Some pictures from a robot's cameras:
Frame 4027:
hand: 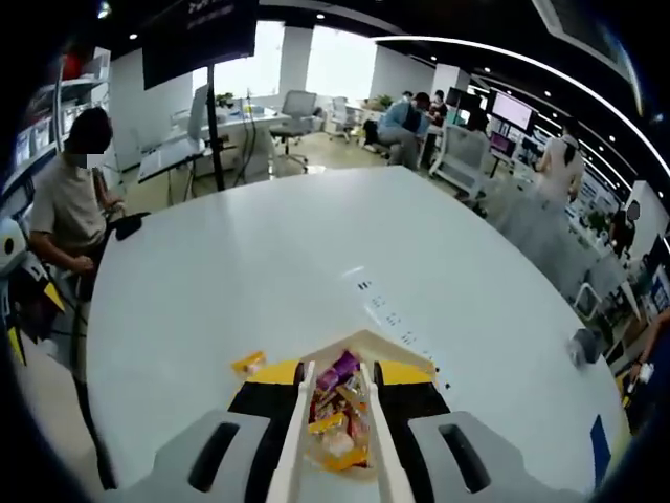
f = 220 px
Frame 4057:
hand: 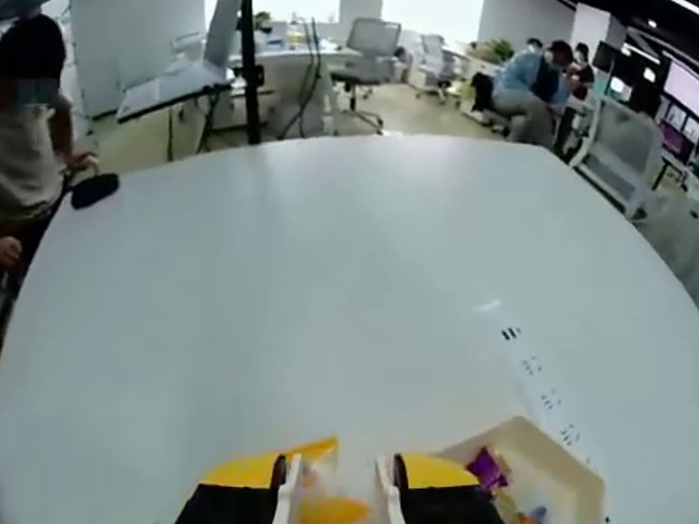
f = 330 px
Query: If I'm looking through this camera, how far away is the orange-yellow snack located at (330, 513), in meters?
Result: That's 0.17 meters.
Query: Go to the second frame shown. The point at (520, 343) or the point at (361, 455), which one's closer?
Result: Looks like the point at (361, 455).
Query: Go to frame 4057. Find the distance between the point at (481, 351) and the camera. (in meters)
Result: The point at (481, 351) sits about 0.29 meters away.
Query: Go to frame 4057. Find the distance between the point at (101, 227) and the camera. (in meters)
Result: The depth is 0.38 meters.
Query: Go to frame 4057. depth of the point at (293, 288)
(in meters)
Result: The point at (293, 288) sits about 0.33 meters away.
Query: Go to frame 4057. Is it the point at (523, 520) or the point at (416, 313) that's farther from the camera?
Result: It's the point at (416, 313).
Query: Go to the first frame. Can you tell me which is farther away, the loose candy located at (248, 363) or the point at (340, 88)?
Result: That would be the point at (340, 88).
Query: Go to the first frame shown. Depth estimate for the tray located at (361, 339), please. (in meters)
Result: Approximately 0.30 meters.
